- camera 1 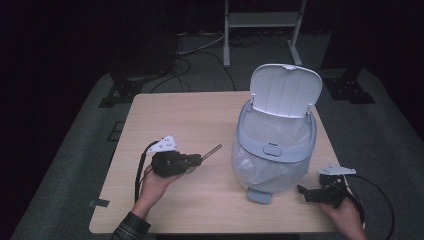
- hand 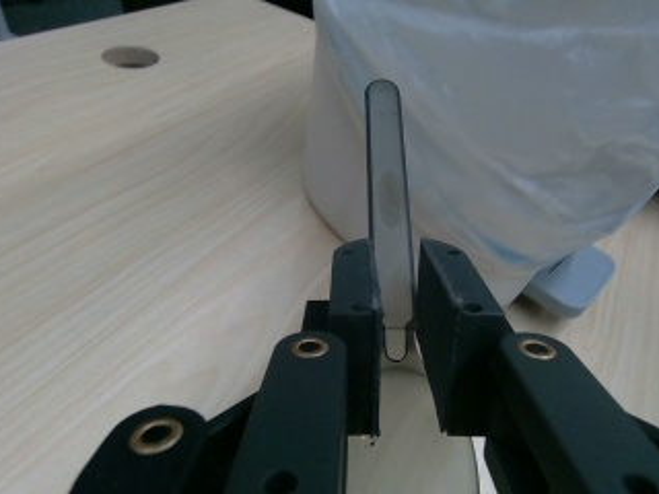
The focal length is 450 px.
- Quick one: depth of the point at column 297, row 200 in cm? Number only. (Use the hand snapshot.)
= 31.5
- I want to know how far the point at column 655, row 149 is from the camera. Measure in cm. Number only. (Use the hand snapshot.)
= 14.4
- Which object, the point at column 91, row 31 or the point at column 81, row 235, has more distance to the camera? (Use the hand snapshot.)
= point at column 91, row 31
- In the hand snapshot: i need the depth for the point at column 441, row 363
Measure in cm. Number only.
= 8.2
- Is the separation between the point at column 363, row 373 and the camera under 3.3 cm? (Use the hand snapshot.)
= No.
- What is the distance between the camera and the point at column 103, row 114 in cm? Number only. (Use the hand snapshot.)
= 35.4
